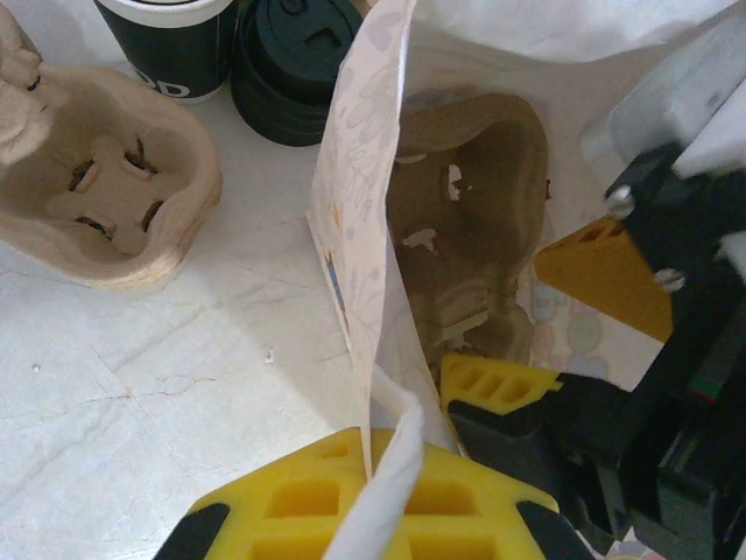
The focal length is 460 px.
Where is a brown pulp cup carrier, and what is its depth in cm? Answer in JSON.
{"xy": [110, 169], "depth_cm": 27.2}
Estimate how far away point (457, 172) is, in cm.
25.7
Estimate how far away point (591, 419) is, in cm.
11.1
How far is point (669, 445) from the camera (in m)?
0.108
